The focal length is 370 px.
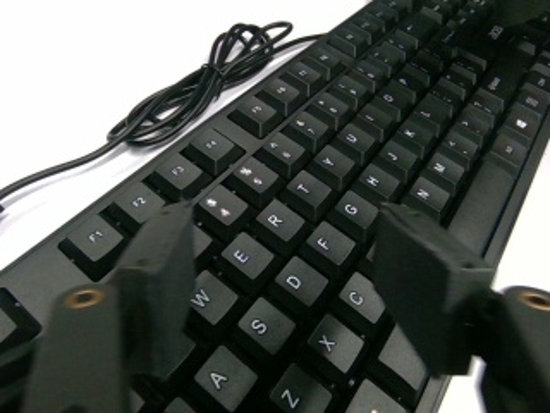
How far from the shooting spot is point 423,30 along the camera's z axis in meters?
0.229

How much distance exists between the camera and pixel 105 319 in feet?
0.183

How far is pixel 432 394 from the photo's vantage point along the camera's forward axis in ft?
0.374

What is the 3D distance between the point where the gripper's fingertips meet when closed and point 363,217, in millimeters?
41

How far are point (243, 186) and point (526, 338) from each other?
0.329 ft

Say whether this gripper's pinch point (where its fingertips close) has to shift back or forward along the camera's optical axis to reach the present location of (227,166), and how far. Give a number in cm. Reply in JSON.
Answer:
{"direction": "forward", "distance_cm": 3.5}

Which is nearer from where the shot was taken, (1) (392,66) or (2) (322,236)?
(2) (322,236)

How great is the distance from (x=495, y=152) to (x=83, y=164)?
0.184m

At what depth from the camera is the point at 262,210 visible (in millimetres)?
136

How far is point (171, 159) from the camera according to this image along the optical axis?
14.1 cm

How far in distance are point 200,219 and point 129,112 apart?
0.255ft

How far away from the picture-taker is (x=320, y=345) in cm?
11.3

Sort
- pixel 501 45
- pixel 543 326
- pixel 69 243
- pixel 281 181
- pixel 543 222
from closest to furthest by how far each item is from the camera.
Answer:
pixel 543 326
pixel 69 243
pixel 281 181
pixel 543 222
pixel 501 45

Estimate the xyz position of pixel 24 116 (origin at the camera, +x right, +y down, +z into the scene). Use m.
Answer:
(-0.119, -0.043, 0.170)

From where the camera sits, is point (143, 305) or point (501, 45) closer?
point (143, 305)

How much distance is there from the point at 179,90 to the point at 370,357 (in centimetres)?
14.8

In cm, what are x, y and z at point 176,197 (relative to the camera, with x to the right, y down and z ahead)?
(-3.6, -0.3, 13.5)

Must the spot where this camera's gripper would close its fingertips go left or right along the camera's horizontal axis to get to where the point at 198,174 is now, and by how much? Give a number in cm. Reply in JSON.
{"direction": "left", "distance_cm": 3.1}

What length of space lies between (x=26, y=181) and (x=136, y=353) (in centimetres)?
11.0

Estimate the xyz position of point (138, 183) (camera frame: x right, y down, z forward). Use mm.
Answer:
(-49, -8, 132)

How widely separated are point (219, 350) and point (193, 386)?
12 mm

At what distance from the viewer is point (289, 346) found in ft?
0.372

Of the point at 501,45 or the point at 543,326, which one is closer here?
the point at 543,326

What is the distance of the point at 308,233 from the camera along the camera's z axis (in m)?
0.139

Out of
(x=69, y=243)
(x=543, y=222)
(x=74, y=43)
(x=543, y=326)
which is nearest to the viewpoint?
(x=543, y=326)

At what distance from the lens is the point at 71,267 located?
0.375 ft

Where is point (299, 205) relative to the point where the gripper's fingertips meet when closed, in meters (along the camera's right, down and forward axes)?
(0.007, -0.008, 0.029)
